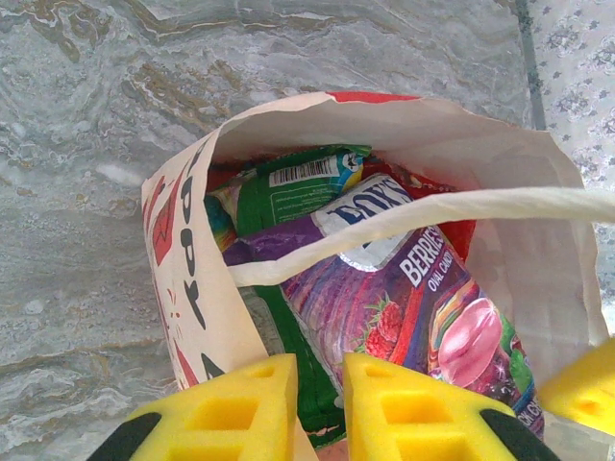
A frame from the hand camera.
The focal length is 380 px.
If the photo is flipped horizontally, on which side of the red packet @ (448, 184) would the green packet @ (288, 183) appear: left or right?
(A) right
(B) left
Answer: (A)
Cropping away the half of the image without the glossy purple packet @ (405, 307), which half would be kept, left or right?
(A) left
(B) right
Answer: (B)
Which way, right or left in the camera view, would the red packet @ (448, 184) need to slide to close the horizontal gap with the green packet @ (288, 183)?
(A) right
(B) left
Answer: (B)
If someone blew on the glossy purple packet @ (405, 307) from the side facing away from the middle of the photo, which way would it drift in the image, right or left?
(A) left
(B) right
Answer: (A)
